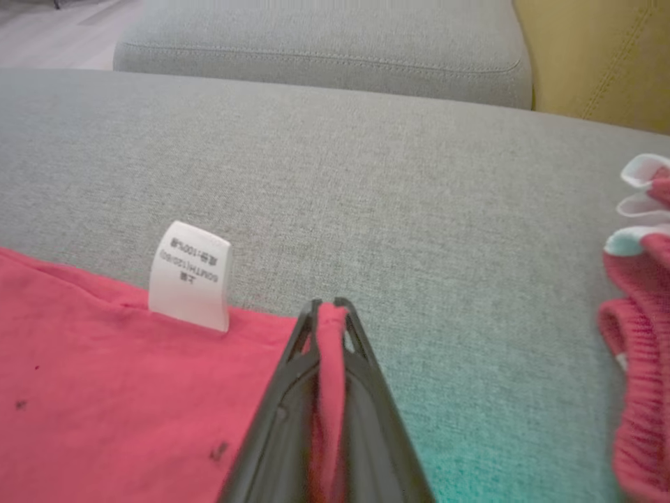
### Which is at less depth: the white care label at pixel column 190, row 274 or point column 664, row 26?
white care label at pixel column 190, row 274

### Please report how much more distance separates the camera from point column 594, row 174 than from the red hem at pixel column 84, row 364. Give it in centimetres. A rough figure will do. Number only.
9

### What's the camera's distance to point column 190, row 390? Give it in centimetres. A rough figure will do. Number only.
10

### Point column 521, row 473 is how far from the camera? Give it in centimetres. A rough figure will do. Number only.
10

### Is point column 597, row 367 less than 6 centimeters away from where the picture was taken? (Y/N)
N

